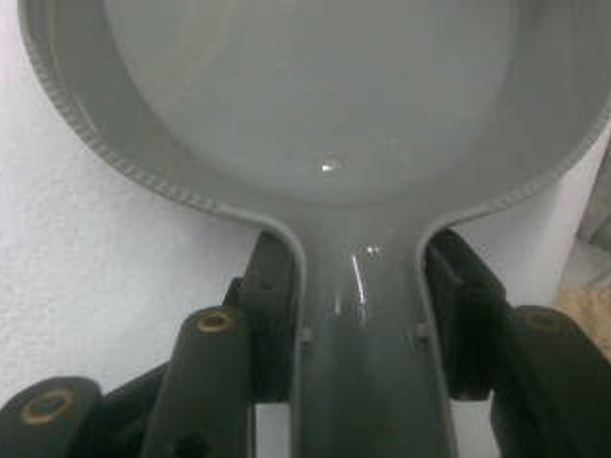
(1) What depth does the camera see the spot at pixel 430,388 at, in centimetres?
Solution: 7 cm.
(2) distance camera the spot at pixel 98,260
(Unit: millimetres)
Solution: 130 mm.
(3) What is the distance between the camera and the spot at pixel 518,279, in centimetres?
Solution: 14 cm.
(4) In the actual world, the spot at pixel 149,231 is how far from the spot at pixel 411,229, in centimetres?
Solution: 8 cm.
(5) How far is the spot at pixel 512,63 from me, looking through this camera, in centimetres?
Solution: 15 cm.
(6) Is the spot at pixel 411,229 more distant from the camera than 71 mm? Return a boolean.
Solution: True
